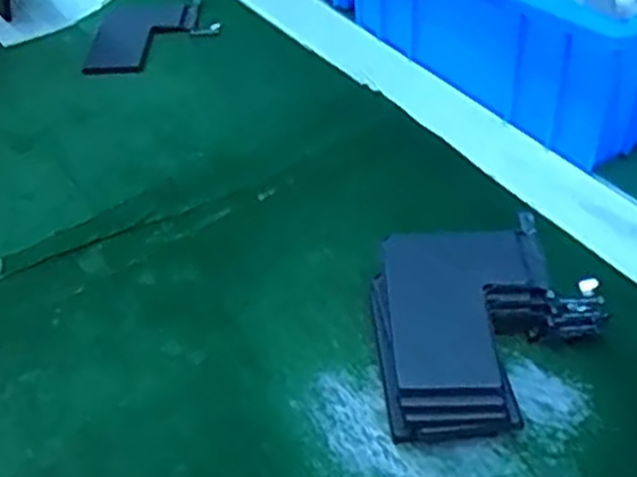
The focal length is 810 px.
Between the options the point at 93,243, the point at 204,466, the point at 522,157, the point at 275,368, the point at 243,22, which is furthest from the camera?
the point at 243,22

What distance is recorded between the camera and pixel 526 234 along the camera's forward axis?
34.0cm

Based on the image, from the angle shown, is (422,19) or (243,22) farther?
(243,22)

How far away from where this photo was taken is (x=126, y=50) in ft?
1.674

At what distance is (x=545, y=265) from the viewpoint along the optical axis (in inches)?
12.93

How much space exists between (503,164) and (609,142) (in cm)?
5.0

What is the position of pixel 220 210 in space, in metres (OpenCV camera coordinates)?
(-0.048, -0.014, 0.397)

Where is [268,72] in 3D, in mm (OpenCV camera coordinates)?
(-31, -101, 492)

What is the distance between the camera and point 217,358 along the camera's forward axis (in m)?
0.335

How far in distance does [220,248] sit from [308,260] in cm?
4.2

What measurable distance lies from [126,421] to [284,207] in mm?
137

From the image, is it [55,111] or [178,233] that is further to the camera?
[55,111]

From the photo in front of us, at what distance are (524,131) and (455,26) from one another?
6.7 centimetres

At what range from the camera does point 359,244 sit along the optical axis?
382 mm

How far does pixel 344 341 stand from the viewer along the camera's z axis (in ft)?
1.117

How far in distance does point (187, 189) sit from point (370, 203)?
0.304 feet

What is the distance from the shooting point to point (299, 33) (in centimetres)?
52.0

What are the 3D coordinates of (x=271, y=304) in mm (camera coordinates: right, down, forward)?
(-21, 29, 356)

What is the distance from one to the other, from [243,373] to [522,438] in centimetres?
10.9

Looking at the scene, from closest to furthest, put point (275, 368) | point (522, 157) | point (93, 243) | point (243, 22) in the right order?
point (275, 368)
point (93, 243)
point (522, 157)
point (243, 22)

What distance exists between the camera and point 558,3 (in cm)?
37.3

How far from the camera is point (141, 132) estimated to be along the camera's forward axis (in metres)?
0.447

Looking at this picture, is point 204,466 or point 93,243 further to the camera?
point 93,243
